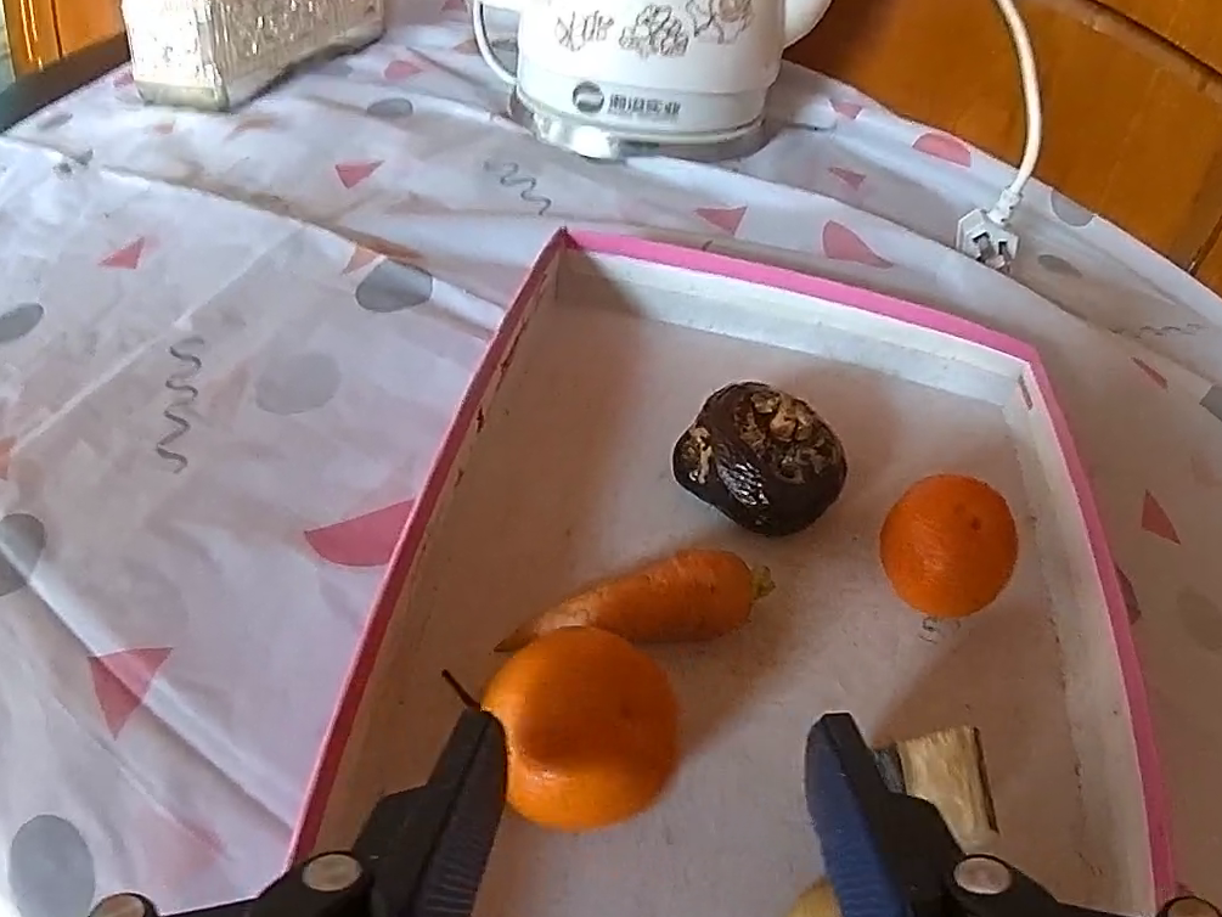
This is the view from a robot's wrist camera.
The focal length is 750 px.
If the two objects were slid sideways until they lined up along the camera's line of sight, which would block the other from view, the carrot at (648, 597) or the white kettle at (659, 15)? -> the carrot
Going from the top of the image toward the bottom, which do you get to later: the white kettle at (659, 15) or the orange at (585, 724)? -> the orange
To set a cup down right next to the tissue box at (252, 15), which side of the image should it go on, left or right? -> left
